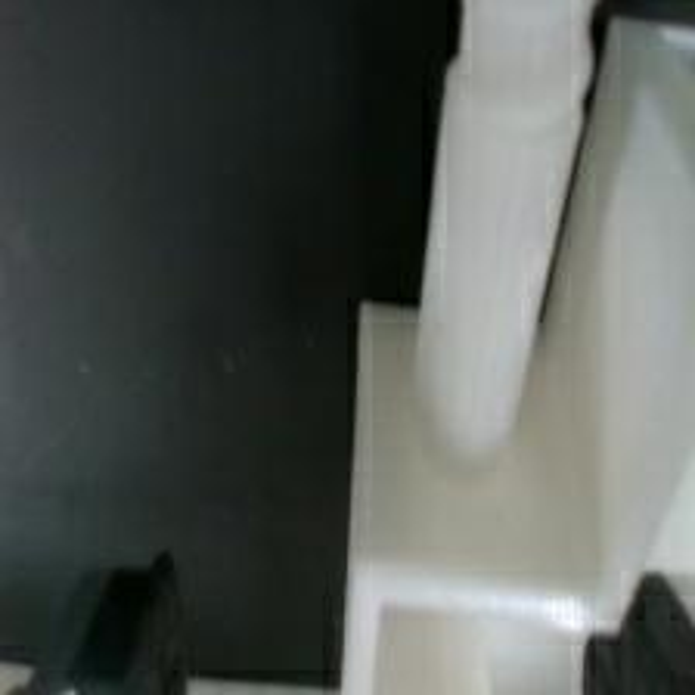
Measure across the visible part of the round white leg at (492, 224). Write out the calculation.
Actual size: about 1.4 cm
Edges: (433, 215), (555, 234)
Size in the image = sqrt((555 - 433)^2 + (234 - 215)^2) = 123 px
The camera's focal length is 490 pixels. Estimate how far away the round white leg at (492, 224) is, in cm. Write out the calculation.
Depth = focal length * actual size / size in the image = 490 * 1.4 / 123 = 5.6 cm
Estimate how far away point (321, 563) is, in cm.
11.2
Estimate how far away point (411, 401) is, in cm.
7.6
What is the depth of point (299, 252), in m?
0.081
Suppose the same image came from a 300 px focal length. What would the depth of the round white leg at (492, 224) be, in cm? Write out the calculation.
Depth = focal length * actual size / size in the image = 300 * 1.4 / 123 = 3.4 cm
